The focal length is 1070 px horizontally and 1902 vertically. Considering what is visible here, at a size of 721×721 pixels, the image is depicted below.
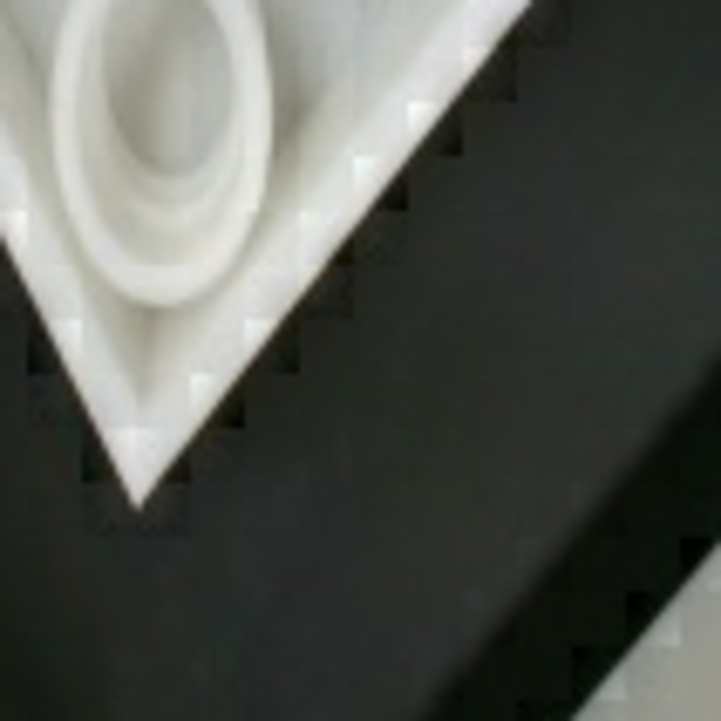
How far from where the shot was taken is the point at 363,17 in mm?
182

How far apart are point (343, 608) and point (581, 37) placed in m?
0.073

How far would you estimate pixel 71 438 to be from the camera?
0.192 meters

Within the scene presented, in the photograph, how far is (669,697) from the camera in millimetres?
203

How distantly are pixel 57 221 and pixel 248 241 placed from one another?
2.9 centimetres

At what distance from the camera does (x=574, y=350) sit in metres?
0.201

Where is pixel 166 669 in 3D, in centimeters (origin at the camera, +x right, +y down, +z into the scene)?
(-3.7, 3.3, 20.3)

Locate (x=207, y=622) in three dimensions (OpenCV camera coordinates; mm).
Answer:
(-29, 28, 202)

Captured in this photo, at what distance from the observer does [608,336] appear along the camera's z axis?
0.202 meters

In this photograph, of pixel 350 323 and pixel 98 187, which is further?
pixel 350 323

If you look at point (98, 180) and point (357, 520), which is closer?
point (98, 180)

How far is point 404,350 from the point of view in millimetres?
197

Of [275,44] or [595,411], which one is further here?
[595,411]

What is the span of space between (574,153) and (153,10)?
76 millimetres

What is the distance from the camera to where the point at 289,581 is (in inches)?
7.98

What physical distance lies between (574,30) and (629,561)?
0.193 ft

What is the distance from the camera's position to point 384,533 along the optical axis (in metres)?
0.203

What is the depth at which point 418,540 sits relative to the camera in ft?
0.671

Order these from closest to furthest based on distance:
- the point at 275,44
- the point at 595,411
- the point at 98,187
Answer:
the point at 98,187, the point at 275,44, the point at 595,411

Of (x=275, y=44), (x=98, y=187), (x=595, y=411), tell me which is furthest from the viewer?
(x=595, y=411)

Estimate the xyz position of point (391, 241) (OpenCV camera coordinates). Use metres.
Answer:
(0.005, -0.012, 0.193)

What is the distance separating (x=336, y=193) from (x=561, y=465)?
0.065 metres

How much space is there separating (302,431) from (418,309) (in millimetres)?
25
